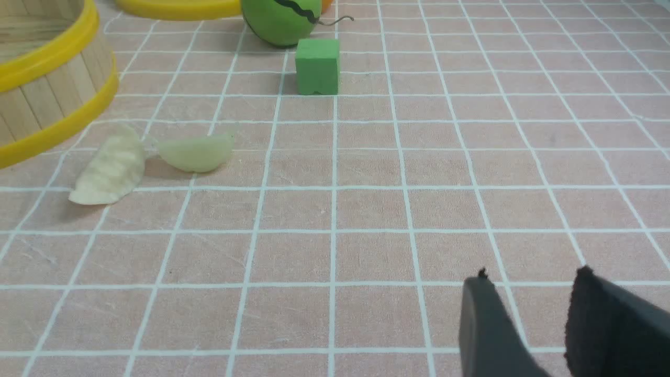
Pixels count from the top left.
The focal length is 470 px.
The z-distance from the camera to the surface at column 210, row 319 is 25 cm.
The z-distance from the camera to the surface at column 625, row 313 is 9 cm.
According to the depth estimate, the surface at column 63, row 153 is 35 cm from the camera.
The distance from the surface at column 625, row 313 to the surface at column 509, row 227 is 21 cm.
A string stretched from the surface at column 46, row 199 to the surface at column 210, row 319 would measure 16 cm.
